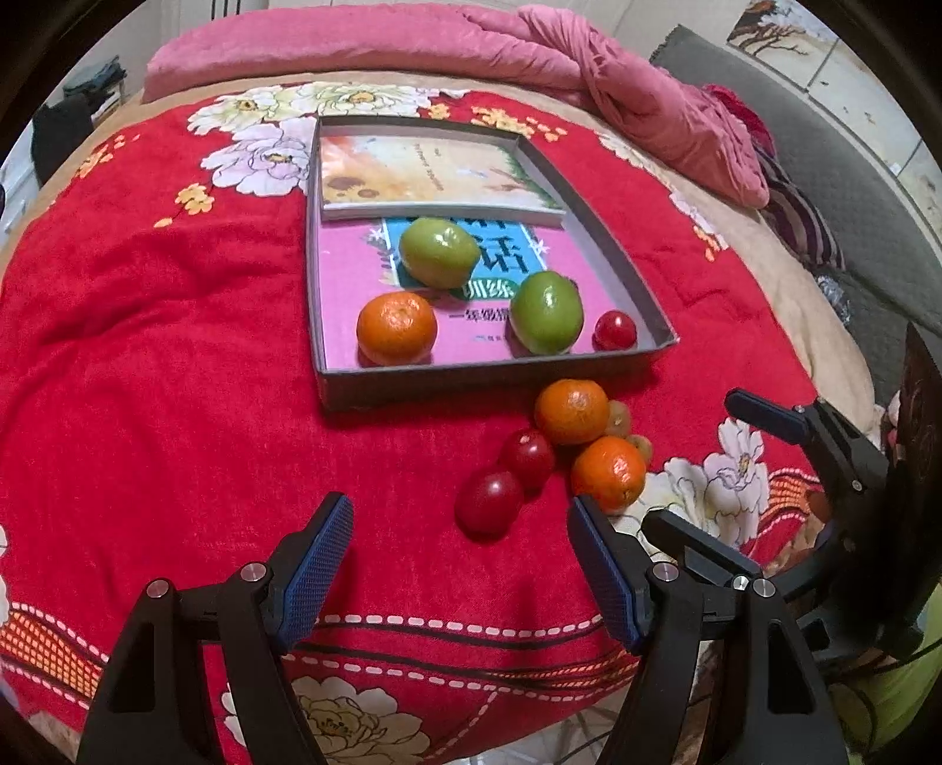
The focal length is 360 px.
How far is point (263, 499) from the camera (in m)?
0.139
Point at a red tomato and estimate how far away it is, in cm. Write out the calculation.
Position in the image: (528, 455)
Edge pixels: (509, 437), (548, 476)
Apparent size = sqrt((548 - 509)^2 + (476 - 437)^2) = 55 px
True size ≈ 2.8 cm
Distance = focal length * true size / apparent size = 360 * 2.8 / 55 = 18.3 cm
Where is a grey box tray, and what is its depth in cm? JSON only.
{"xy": [345, 389], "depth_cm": 15.4}
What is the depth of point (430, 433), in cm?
17.7
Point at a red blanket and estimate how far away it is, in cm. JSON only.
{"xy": [168, 439], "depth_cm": 13.2}
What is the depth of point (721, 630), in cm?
6.2
